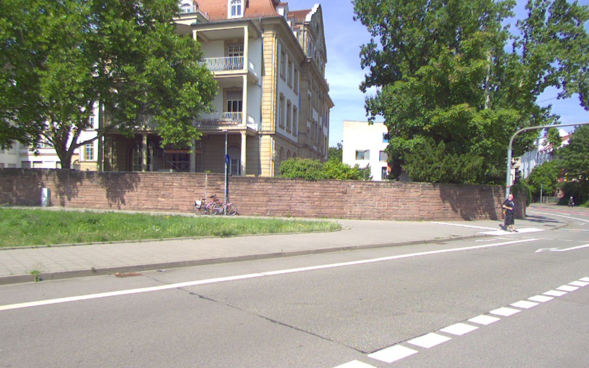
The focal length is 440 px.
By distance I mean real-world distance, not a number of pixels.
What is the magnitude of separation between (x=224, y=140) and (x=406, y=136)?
15.1 meters

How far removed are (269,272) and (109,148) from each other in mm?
36112

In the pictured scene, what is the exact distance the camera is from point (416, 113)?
101ft

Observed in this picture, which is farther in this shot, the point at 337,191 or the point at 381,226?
the point at 337,191

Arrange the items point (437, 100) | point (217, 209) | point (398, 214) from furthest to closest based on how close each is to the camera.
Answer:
point (437, 100), point (398, 214), point (217, 209)

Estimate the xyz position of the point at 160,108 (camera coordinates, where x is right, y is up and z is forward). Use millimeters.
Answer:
(-7851, 4264, 25389)

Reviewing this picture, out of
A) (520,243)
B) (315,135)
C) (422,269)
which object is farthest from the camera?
(315,135)

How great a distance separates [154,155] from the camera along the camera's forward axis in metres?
37.6

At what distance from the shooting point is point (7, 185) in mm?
27838

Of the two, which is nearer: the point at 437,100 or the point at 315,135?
the point at 437,100

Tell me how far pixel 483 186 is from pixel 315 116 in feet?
93.7

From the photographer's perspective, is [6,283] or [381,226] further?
[381,226]

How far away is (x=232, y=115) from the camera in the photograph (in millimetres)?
38538

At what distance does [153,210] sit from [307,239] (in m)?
14.2

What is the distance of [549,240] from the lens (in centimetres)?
1768

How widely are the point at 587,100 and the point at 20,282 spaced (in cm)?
2982

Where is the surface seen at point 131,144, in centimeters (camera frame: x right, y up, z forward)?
(-1523, 357, 4018)

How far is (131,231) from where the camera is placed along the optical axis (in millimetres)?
13091

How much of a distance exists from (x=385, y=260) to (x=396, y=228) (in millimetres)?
9417

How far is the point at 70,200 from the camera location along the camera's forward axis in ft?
87.3

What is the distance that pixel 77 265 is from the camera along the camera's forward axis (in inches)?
324

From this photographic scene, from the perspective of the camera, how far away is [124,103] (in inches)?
1010

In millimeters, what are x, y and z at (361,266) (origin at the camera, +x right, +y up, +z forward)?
(1508, -1789, 10068)
